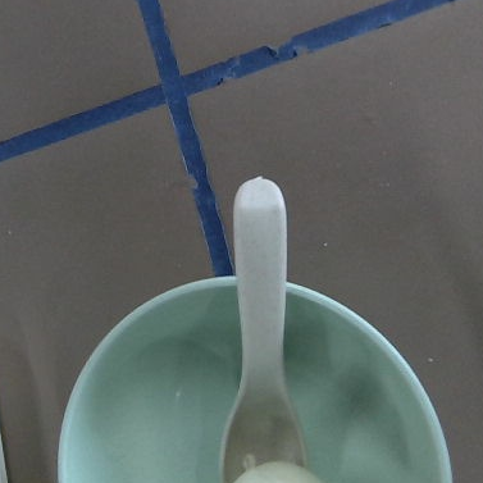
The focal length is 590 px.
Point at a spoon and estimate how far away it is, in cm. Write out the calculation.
Position in the image: (261, 432)
Endpoints: (262, 178), (262, 463)
Apparent size = 463 - 178 = 285 px
Actual size ~ 12.1 cm
Depth = focal length * actual size / apparent size = 590 * 12.1 / 285 = 25.0 cm
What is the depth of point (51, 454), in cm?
27.8
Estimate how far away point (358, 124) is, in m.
0.258
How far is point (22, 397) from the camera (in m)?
0.283
